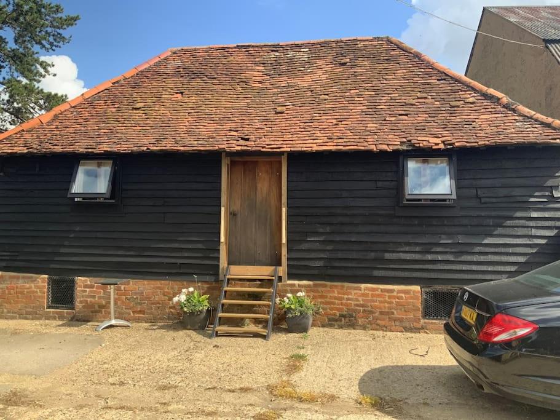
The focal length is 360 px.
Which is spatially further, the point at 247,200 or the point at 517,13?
the point at 517,13

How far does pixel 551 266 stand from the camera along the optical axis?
3.70m

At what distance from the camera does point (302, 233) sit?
6.20 m

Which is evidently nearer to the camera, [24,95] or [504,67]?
[504,67]

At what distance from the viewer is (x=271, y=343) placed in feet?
17.1

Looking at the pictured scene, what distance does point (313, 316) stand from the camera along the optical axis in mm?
6031

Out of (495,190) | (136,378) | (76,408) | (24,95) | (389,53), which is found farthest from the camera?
(24,95)

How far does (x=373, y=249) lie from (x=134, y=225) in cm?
426

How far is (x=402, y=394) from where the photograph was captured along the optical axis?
364cm

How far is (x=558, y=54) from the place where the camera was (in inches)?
363

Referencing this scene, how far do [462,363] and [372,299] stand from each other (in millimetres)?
2653

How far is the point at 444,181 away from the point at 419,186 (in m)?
0.39

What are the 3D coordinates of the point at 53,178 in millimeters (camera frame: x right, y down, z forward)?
(-4278, -604, 6816)

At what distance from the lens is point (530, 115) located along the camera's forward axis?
5.93m

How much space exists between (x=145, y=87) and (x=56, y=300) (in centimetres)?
472

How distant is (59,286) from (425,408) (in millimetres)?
6456

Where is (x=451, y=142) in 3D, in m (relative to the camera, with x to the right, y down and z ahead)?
(2.65, -1.03, 5.56)

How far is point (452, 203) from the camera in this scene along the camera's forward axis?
584 cm

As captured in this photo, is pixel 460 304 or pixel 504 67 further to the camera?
pixel 504 67

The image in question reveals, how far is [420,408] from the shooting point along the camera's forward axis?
11.1ft

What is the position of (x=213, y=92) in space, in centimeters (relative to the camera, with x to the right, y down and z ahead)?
(-141, -249, 764)

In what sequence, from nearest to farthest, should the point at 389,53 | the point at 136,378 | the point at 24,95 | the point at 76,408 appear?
the point at 76,408, the point at 136,378, the point at 389,53, the point at 24,95

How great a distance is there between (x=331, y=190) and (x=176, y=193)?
110 inches
